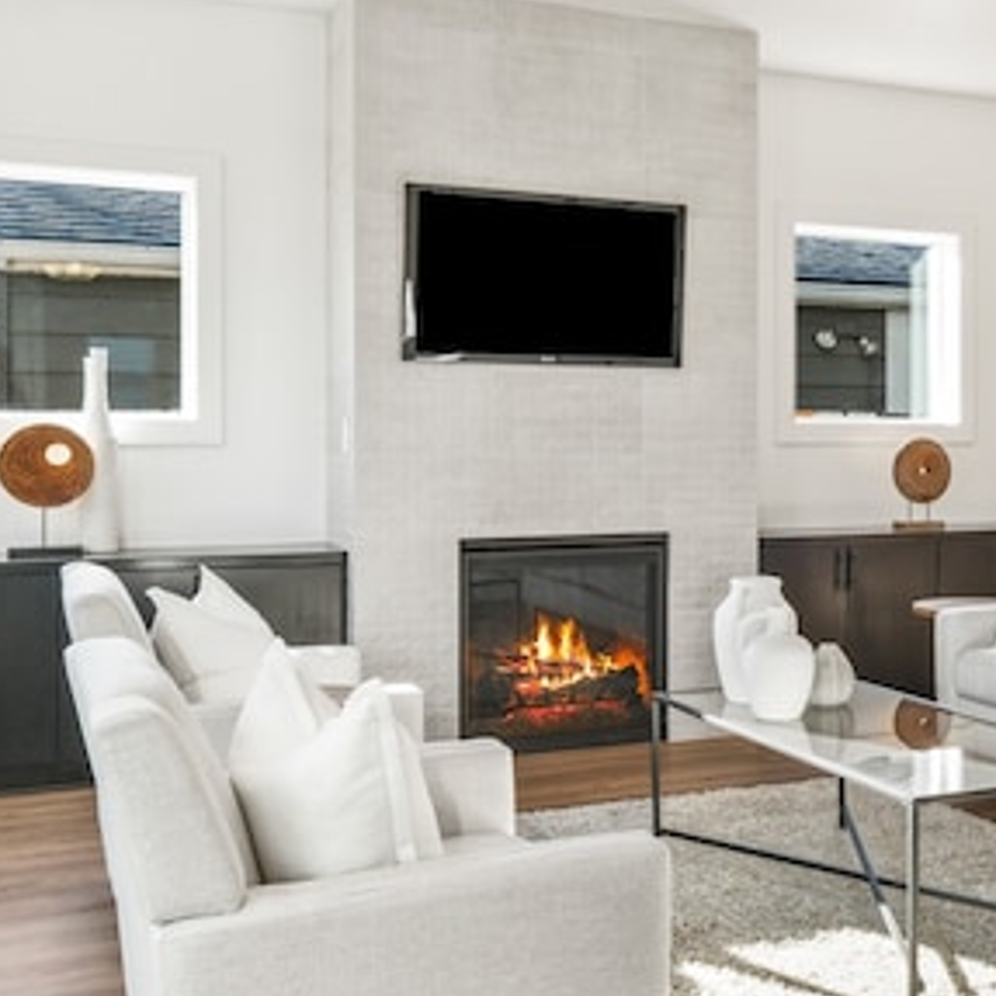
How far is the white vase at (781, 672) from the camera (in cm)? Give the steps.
Edges: (780, 632), (780, 723)
Actual size ≈ 23.6 cm
Size in pixels = 723 - 632 = 91 px
Focal length ≈ 1420 px
Distance = focal length * actual size / size in pixels = 1420 * 23.6 / 91 = 368.3 cm
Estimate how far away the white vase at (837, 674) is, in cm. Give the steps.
Edges: (834, 642), (829, 708)
Actual size ≈ 17.9 cm
Size in pixels = sqrt((834 - 829)^2 + (708 - 642)^2) = 66 px
Distance = focal length * actual size / size in pixels = 1420 * 17.9 / 66 = 385.1 cm
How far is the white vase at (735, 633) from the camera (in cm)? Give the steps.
Edges: (778, 577), (723, 695)
Actual size ≈ 36.4 cm
Size in pixels = sqrt((778 - 723)^2 + (695 - 577)^2) = 130 px
Distance = focal length * actual size / size in pixels = 1420 * 36.4 / 130 = 397.6 cm
